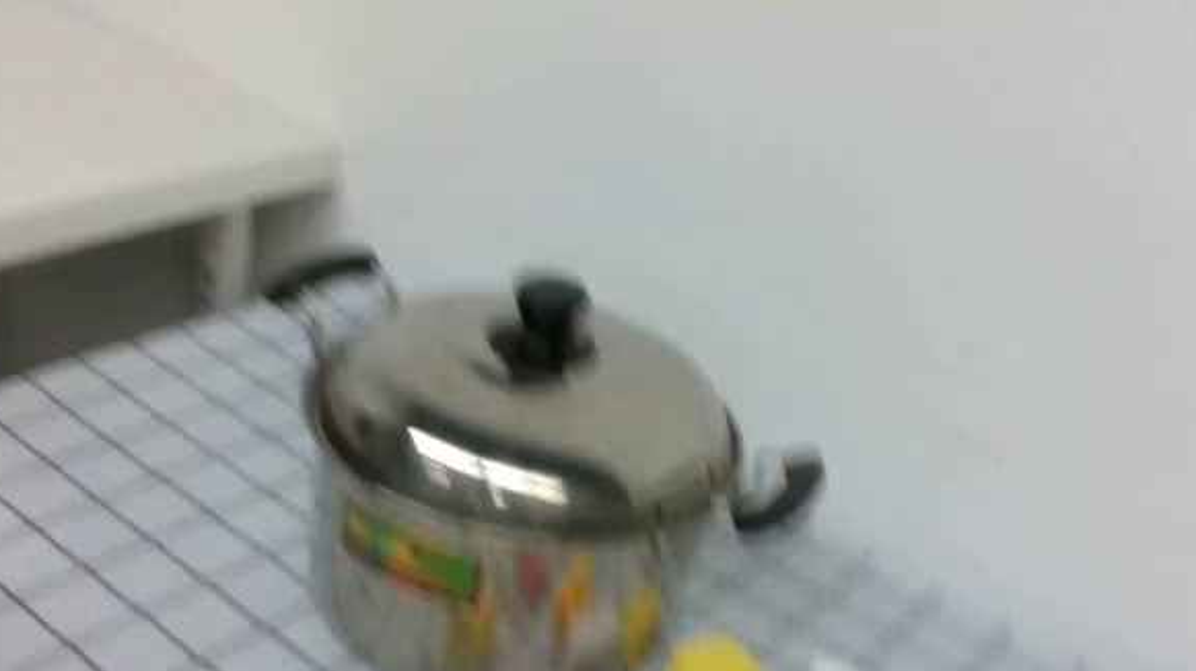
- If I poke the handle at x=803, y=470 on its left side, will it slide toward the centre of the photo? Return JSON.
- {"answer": "no"}
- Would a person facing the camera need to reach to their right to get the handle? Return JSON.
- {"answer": "no"}
